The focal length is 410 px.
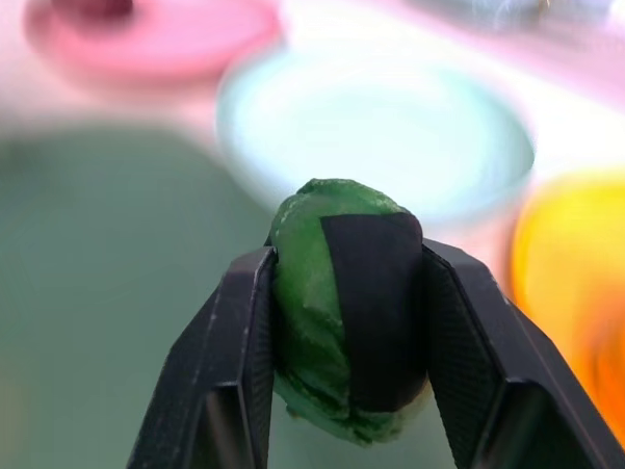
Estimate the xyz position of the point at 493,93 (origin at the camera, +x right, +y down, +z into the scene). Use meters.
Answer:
(0.128, -0.100, 0.292)

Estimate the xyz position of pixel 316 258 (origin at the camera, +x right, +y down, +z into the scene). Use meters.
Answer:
(0.001, 0.005, 0.078)

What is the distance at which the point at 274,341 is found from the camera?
0.08 meters

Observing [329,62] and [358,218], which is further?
[329,62]

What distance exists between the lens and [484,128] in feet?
0.90

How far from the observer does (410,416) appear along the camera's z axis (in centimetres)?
8.0

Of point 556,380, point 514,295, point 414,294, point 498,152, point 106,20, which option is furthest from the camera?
point 106,20

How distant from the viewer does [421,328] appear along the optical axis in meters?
0.08

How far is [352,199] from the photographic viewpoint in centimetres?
8.7

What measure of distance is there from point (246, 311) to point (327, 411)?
2.7 cm

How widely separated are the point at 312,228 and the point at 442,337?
3.1cm

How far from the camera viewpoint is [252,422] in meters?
0.06

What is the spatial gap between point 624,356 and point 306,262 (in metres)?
0.17

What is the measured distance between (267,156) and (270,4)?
9.43 inches

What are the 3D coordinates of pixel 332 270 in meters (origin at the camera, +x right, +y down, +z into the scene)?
(0.004, 0.007, 0.075)

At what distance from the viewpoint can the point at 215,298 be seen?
6.7cm

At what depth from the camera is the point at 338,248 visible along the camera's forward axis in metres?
0.08

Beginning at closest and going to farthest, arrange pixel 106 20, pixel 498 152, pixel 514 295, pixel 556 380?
1. pixel 556 380
2. pixel 514 295
3. pixel 498 152
4. pixel 106 20

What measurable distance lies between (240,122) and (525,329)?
0.23 m

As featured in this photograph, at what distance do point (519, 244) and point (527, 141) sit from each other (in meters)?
0.09

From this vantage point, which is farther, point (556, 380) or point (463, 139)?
point (463, 139)

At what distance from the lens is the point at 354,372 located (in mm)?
72

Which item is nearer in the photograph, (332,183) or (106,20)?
(332,183)
